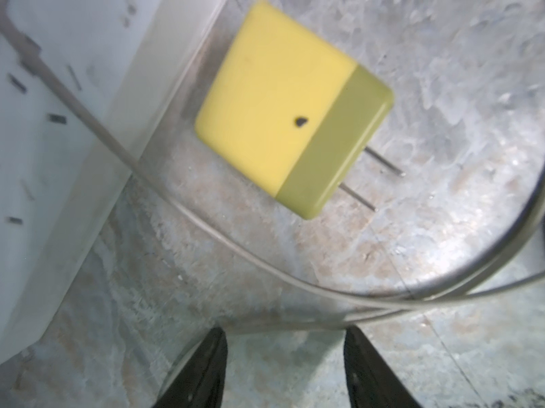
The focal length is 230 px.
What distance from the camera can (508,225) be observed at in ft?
0.270

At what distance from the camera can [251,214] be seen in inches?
4.01

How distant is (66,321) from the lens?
135mm

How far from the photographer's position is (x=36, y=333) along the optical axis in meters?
0.136

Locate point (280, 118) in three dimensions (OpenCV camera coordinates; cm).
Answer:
(0.3, -2.3, 6.8)

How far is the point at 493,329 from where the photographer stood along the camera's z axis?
92mm

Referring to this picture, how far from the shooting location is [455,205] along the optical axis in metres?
0.085

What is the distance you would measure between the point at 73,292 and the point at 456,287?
0.189m

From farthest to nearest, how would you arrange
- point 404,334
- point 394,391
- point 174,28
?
point 404,334, point 174,28, point 394,391

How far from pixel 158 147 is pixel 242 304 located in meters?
0.078

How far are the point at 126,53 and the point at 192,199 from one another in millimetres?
54

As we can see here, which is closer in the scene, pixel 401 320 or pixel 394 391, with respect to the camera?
pixel 394 391

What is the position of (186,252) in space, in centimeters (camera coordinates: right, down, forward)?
(-4.1, 2.2, 11.2)

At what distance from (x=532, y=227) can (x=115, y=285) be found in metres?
0.187

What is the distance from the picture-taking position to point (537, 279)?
84 mm

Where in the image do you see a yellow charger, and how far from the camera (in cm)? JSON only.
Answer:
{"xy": [280, 116], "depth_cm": 6.8}

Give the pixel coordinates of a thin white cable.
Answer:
(214,233)

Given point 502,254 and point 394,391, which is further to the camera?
point 502,254

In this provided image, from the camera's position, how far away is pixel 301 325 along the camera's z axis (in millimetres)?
109
